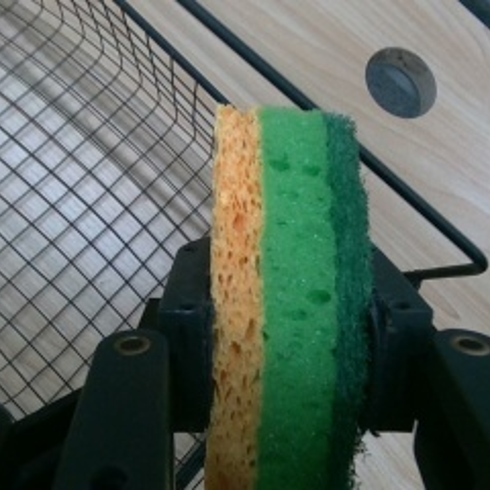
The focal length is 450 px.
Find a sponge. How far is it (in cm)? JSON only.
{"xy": [290, 246], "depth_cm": 7.7}
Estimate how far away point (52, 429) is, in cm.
6.6
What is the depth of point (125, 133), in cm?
23.3
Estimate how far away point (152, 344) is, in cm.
7.1
